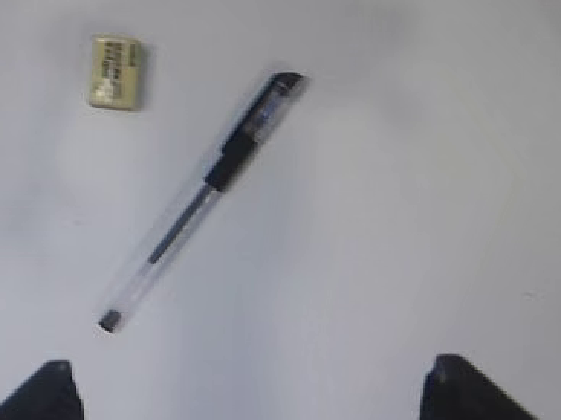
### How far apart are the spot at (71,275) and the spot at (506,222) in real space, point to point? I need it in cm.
It comes to 21.0 cm.

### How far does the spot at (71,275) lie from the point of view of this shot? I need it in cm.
It's about 35.0 cm away.

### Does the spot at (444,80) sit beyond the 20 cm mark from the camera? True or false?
true

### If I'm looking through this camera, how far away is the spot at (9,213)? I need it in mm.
The depth is 351 mm.

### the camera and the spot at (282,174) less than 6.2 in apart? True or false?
false

